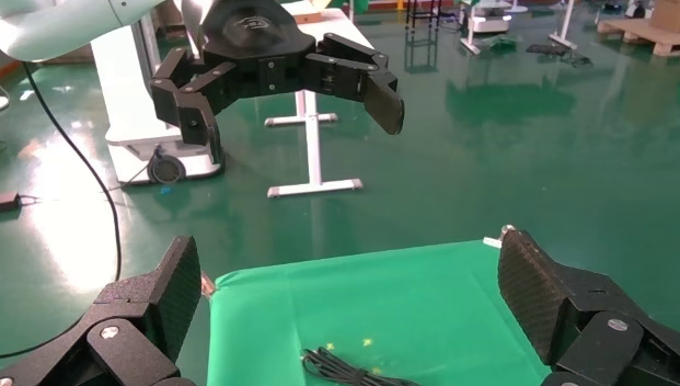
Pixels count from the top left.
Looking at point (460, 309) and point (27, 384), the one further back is point (460, 309).
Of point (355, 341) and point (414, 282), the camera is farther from point (414, 282).
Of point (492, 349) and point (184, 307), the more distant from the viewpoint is point (492, 349).
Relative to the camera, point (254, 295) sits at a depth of 79 cm.
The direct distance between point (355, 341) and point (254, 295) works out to 19 cm.
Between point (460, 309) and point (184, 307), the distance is 70 cm.
